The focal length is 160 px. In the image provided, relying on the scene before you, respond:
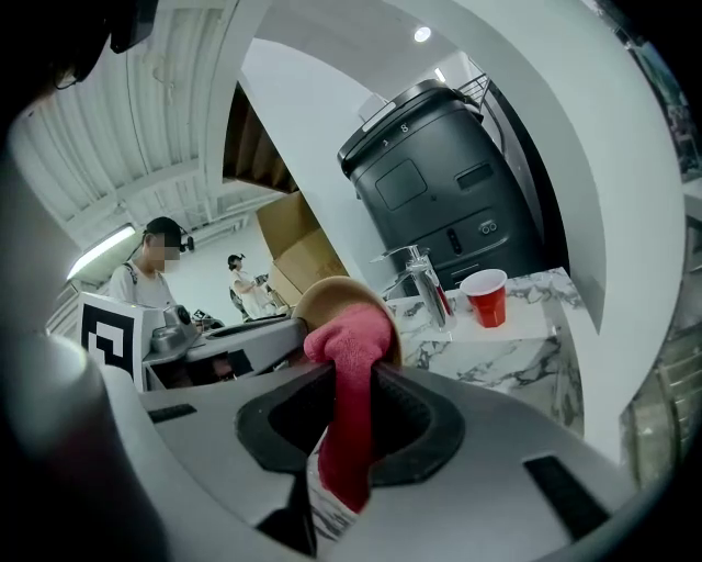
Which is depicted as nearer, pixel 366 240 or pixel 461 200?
pixel 461 200

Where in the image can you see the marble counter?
(516,355)

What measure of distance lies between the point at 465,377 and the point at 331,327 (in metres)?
0.325

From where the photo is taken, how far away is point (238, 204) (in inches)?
91.07

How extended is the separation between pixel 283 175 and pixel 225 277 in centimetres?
206.8

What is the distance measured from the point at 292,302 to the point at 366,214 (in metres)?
0.740

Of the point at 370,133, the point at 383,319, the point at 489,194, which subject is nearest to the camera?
the point at 383,319

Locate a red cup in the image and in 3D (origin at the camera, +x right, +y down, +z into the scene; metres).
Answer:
[485,295], at (0.188, 0.025, 0.201)

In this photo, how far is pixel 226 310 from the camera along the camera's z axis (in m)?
2.491

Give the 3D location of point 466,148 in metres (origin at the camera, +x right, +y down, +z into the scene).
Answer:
(0.336, -0.387, 0.362)

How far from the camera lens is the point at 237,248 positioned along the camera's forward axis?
2.810m

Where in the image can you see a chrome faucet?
[427,279]

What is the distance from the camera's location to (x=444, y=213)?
473mm

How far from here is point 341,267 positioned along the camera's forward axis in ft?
3.241

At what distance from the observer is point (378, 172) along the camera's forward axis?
529 millimetres

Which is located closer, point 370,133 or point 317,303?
point 317,303

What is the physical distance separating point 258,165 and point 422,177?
2293 mm

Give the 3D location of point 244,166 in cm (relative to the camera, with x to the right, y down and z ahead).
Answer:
(-144.3, -147.0, 169.0)

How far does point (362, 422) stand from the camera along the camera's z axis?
0.293 feet

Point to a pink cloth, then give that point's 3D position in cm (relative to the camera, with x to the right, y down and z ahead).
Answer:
[349, 349], at (-0.3, 4.3, 9.6)

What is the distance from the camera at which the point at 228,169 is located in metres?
1.628

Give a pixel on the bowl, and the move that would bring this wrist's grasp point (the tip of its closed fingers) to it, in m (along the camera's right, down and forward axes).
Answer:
(326,293), offset (-0.019, -0.039, 0.048)
